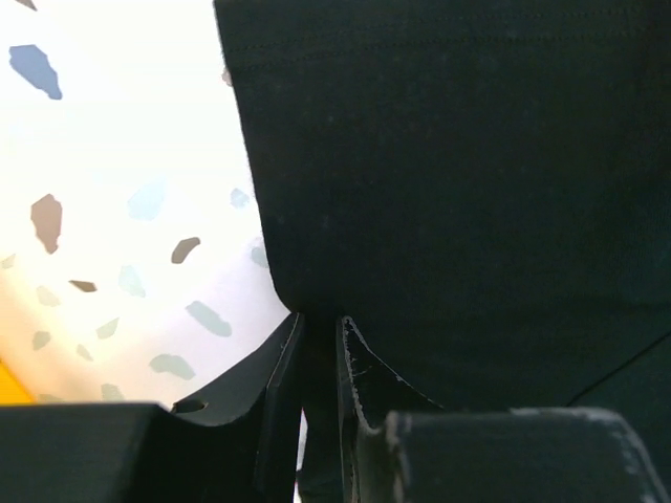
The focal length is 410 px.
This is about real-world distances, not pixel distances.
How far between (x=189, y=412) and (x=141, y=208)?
103 mm

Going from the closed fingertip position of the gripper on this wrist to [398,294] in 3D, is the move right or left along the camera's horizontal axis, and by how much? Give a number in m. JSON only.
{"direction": "right", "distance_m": 0.029}

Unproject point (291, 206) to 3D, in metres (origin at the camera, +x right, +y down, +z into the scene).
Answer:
(-0.018, -0.017, 0.143)

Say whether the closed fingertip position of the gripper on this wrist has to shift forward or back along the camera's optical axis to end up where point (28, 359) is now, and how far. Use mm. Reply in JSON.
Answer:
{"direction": "forward", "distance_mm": 21}

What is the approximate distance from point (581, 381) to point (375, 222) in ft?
0.322

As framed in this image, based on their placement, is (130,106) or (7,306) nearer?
(130,106)

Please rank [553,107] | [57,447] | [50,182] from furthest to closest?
[50,182] → [553,107] → [57,447]

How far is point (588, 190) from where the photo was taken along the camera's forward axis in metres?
0.133

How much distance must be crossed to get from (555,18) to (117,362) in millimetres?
197

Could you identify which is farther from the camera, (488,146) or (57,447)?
(488,146)

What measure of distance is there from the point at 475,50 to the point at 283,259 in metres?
0.092

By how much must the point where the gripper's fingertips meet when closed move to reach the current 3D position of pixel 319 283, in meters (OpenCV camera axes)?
(0.000, -0.014, 0.001)

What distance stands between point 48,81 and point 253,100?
72 millimetres

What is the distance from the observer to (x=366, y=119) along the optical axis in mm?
133

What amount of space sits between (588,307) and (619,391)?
0.039 m

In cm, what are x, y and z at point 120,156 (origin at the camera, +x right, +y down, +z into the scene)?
(-7.9, -3.5, 14.3)

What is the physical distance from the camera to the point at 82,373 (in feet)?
0.553

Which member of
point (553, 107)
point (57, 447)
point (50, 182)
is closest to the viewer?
point (57, 447)

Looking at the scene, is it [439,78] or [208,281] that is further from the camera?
[208,281]

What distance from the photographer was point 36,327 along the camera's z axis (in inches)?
6.48

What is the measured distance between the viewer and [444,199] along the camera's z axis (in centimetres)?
13.8

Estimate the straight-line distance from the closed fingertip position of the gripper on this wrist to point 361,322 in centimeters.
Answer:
1.5

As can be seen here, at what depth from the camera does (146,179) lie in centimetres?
14.5

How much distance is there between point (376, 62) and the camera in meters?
0.127

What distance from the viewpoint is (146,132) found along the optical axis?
0.140 metres

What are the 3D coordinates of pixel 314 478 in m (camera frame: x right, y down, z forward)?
(-0.012, 0.095, 0.172)

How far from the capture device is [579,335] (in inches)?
5.77
